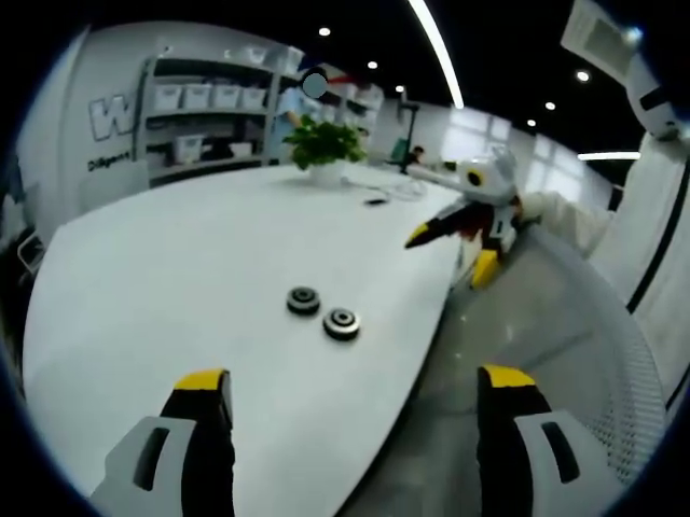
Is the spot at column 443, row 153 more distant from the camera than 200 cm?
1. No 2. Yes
2. Yes
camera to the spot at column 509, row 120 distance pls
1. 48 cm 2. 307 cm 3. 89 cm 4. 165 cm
2. 307 cm
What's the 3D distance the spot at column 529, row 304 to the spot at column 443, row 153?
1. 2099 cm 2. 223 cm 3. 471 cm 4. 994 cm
3. 471 cm
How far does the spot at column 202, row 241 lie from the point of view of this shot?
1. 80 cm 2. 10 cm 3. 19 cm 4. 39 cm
4. 39 cm
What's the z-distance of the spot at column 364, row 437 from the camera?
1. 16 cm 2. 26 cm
1. 16 cm
